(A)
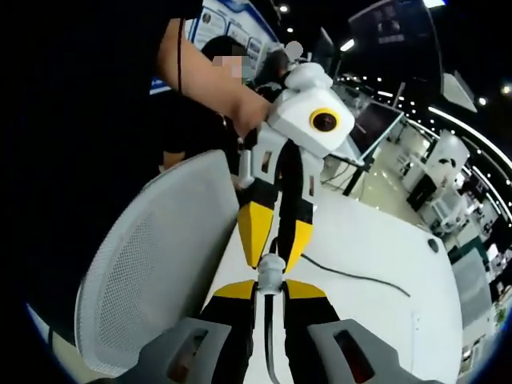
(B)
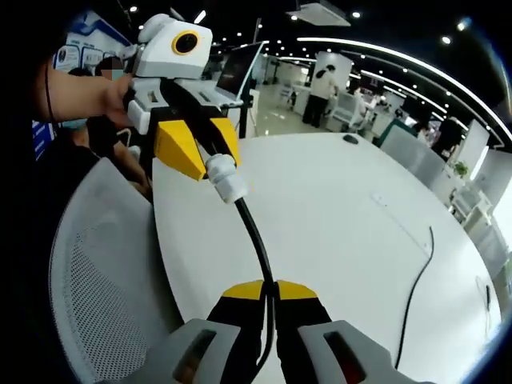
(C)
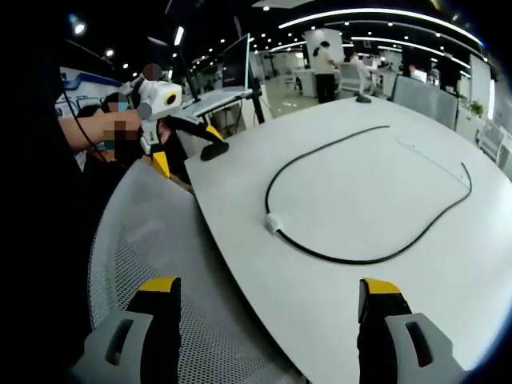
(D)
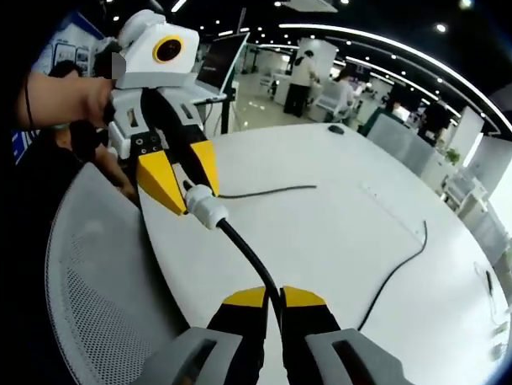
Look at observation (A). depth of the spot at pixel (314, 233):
43.4 cm
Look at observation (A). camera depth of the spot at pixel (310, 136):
14.9 cm
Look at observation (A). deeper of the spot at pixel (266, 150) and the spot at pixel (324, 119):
The spot at pixel (266, 150)
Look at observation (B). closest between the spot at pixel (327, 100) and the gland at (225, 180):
The gland at (225, 180)
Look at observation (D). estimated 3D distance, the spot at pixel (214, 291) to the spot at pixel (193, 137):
22.6 cm
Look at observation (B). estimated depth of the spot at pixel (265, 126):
294.6 cm
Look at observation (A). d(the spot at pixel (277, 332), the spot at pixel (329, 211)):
39.2 cm
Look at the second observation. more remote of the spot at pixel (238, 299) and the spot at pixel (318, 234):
The spot at pixel (318, 234)
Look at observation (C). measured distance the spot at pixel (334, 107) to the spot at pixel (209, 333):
78.8 cm
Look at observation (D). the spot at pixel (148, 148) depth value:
10.8 cm
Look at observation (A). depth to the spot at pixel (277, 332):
23.3 cm
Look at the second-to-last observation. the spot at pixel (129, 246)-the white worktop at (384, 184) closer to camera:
The spot at pixel (129, 246)
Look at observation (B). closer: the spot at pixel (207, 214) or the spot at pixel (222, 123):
The spot at pixel (222, 123)
